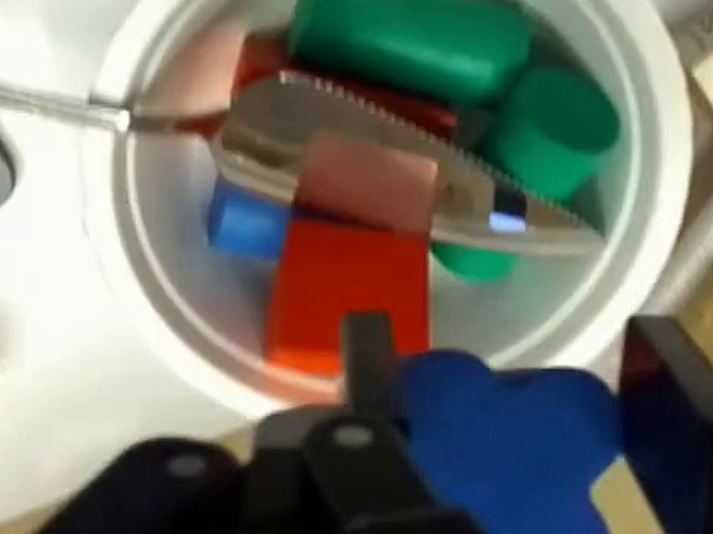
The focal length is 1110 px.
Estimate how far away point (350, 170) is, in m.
0.290
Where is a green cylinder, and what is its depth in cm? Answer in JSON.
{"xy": [386, 29], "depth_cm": 28.6}
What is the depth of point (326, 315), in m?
0.302
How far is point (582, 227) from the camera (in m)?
0.288
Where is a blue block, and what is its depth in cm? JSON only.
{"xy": [244, 218], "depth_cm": 30.8}
